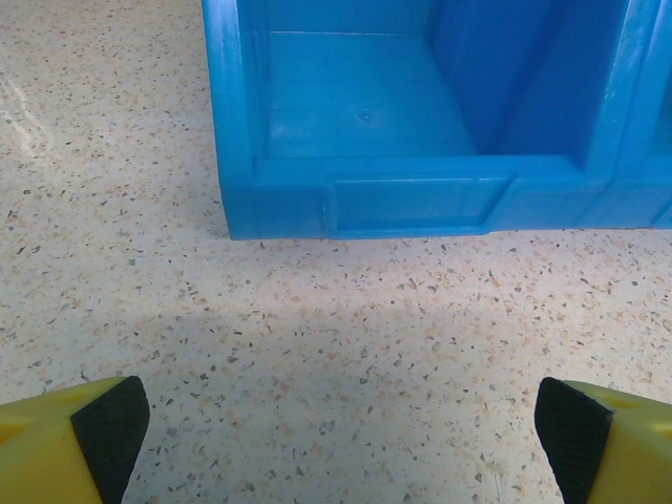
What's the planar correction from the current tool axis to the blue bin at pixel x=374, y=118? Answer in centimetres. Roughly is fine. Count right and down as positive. +2, -3
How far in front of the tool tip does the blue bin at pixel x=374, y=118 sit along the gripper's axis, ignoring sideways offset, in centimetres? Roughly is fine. 20
